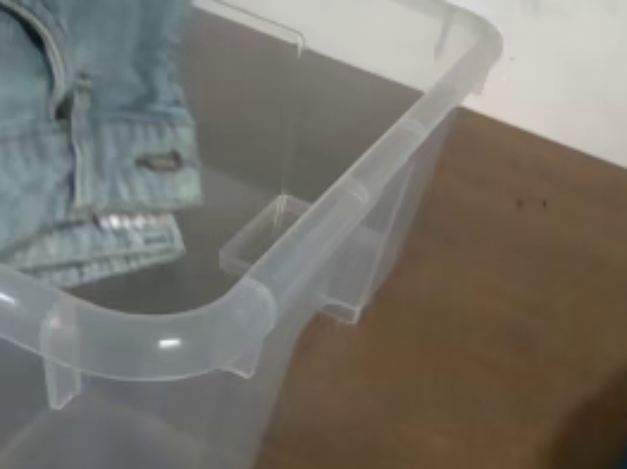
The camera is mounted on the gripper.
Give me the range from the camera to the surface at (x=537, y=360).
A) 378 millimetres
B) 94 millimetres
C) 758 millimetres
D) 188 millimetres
A
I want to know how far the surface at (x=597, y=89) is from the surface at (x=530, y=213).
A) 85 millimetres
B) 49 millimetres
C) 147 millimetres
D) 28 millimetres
C
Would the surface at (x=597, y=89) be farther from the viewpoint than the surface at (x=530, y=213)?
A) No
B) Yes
B
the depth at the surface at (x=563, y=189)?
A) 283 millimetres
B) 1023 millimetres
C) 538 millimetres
C
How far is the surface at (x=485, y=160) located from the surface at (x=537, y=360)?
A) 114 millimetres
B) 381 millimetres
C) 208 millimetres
C
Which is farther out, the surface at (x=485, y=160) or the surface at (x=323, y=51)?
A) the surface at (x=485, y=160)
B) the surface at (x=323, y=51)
A
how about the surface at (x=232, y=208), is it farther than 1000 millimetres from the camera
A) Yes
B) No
B
